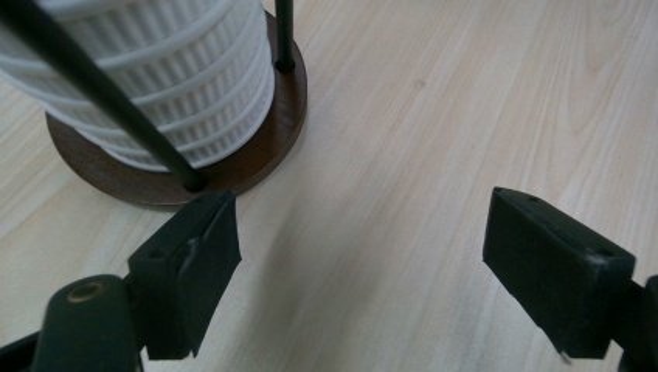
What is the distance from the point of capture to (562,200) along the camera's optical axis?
6.16 inches

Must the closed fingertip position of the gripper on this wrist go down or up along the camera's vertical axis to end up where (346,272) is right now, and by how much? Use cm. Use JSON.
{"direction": "down", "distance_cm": 2.8}

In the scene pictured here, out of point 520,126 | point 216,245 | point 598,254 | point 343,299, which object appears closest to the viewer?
point 598,254

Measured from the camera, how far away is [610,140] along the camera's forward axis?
0.168 meters

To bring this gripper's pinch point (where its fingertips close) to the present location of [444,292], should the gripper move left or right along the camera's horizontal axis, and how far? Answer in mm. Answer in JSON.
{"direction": "right", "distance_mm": 38}

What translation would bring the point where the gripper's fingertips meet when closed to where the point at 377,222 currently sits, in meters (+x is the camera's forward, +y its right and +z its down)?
(0.032, 0.011, 0.008)

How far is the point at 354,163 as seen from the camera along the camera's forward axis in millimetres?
153

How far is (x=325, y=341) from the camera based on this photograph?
0.428 ft

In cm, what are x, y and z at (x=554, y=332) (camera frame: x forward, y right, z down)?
(7.1, 4.8, 3.1)

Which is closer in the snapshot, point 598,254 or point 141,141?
point 598,254

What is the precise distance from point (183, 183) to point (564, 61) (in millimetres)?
200

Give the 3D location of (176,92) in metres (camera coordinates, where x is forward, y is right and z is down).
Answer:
(0.086, -0.039, -0.024)

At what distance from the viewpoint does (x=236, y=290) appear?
0.133 m

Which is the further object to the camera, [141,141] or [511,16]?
[511,16]

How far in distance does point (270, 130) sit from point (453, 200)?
8.7cm

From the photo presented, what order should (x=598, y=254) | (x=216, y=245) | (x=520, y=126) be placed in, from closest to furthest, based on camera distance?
(x=598, y=254) < (x=216, y=245) < (x=520, y=126)

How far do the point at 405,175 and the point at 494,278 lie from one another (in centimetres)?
5.8

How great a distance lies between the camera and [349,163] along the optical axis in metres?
0.153

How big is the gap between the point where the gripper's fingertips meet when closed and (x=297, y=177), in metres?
0.044

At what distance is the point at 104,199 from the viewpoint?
5.41 inches

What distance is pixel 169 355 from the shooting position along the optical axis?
6.7cm

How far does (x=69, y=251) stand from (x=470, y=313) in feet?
0.534

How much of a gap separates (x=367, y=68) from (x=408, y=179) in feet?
0.197

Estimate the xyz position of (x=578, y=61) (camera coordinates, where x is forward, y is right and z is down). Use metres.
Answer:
(0.181, 0.135, -0.068)

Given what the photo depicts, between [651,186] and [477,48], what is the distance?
0.107 m

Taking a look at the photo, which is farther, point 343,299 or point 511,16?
point 511,16

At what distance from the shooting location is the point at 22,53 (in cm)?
6.9
